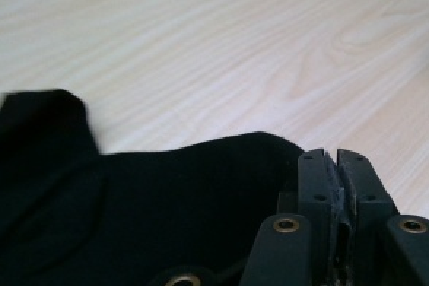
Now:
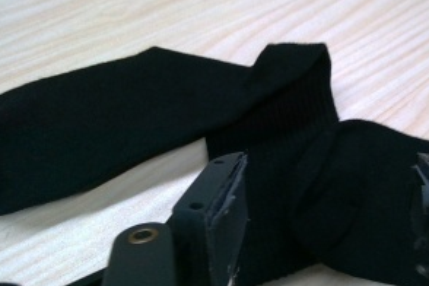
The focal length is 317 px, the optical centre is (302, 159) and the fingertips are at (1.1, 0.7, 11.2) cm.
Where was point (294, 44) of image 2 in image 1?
[31, 92]
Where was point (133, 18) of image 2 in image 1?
out of view
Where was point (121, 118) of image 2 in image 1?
out of view
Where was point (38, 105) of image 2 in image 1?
out of view
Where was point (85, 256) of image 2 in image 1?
out of view
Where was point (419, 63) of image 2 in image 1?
[196, 93]
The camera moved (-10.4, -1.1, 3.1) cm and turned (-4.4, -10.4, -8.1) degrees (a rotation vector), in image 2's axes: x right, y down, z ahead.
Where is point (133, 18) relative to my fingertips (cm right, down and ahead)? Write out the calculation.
Same point in image 1: out of view, so can't triangulate
Depth by eye: about 20.0 cm
Right of the camera: about -10.8 cm
Down from the camera: about -9.0 cm
Offset = (right, down, depth) - fingertips = (-10.8, -9.0, 20.0) - (1.1, 0.7, 11.2) = (-11.9, -9.7, 8.8) cm
Between the fingers? no
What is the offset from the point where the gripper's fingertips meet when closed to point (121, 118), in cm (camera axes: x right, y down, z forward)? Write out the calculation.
Same point in image 1: out of view, so can't triangulate
Depth by eye: about 16.4 cm
Right of the camera = (x - centre x) * depth / focal length = (121 - 302) * 16.4 / 317 = -9.4 cm
Down from the camera = (y - centre y) * depth / focal length = (118 - 159) * 16.4 / 317 = -2.1 cm
Offset = (right, down, depth) - fingertips = (-9.4, -2.1, 16.4) - (1.1, 0.7, 11.2) = (-10.5, -2.8, 5.2) cm
Between the fingers? no
